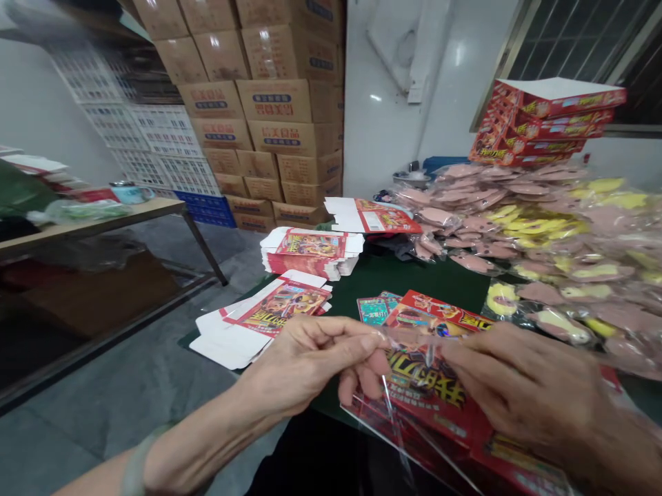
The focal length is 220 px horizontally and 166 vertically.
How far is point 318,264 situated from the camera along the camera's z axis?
1.638ft

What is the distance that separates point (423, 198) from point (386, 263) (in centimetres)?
32.2

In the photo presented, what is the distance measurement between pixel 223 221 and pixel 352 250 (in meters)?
2.450

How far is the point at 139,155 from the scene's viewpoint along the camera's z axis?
7.770ft

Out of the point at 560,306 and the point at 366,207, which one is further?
the point at 366,207

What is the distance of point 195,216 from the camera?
2.876 m

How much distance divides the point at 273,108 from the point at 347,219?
4.219 feet

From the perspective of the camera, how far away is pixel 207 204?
2501 mm

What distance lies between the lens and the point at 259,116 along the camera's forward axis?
143.7 centimetres

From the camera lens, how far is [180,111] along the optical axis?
5.577 feet

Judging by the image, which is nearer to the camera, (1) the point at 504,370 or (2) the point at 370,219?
(1) the point at 504,370

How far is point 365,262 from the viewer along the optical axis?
610 millimetres

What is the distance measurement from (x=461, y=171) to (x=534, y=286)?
46.9 cm

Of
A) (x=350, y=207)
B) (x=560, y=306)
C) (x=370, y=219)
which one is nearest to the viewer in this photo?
(x=560, y=306)

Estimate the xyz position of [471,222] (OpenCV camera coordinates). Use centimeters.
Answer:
(43.7, -10.6, 63.8)

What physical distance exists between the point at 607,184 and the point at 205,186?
2695 mm

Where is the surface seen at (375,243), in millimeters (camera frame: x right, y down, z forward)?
(142, -18, 676)

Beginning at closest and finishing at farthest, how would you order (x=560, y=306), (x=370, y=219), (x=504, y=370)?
(x=504, y=370)
(x=560, y=306)
(x=370, y=219)

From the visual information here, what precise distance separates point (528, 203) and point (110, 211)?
142.0cm

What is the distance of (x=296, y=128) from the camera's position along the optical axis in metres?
1.405

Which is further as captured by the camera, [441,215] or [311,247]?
[441,215]

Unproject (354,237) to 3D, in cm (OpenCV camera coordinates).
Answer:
(6.2, -3.6, 55.4)

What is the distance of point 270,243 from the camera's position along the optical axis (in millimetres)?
537
